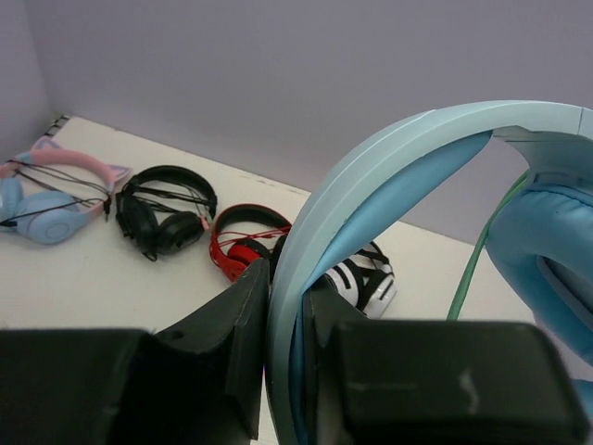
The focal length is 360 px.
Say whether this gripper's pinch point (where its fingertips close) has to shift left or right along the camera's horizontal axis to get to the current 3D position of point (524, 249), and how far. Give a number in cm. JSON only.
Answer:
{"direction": "right", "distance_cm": 10.6}

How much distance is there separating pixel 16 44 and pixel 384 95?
0.63 m

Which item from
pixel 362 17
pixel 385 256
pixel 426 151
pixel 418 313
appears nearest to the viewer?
pixel 426 151

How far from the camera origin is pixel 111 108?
0.73 m

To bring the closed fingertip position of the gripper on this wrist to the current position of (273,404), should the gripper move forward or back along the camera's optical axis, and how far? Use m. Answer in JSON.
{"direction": "back", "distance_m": 0.037}

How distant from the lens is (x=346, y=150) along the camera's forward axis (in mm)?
736

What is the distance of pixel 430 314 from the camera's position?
0.73m

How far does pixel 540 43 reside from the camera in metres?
0.54

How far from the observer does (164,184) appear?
27.27 inches

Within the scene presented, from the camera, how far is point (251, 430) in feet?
0.29

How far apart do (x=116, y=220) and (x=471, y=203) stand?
0.72m

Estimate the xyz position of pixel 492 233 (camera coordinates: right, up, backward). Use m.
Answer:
(0.094, -0.003, -0.174)

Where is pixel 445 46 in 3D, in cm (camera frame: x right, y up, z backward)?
(23.0, 28.3, -56.3)

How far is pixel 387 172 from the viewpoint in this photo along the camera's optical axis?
3.91 inches

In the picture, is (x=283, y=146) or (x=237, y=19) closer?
(x=237, y=19)

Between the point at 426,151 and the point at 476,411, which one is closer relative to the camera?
the point at 476,411

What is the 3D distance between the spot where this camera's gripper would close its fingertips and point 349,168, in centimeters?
6.0

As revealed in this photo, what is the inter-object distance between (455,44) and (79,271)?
0.69 meters

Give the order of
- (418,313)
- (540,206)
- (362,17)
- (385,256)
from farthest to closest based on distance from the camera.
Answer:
(385,256)
(418,313)
(362,17)
(540,206)

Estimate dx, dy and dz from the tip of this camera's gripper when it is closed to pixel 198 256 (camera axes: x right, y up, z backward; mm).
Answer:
(-173, -36, -497)

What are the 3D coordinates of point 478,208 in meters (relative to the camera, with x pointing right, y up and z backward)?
(0.404, 0.043, -0.810)

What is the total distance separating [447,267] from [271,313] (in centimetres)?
80.0

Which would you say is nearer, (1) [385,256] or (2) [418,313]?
(2) [418,313]

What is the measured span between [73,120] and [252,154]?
14.67 inches

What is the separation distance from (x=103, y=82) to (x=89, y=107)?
76 mm

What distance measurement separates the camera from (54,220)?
53.1 centimetres

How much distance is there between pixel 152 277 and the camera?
0.59m
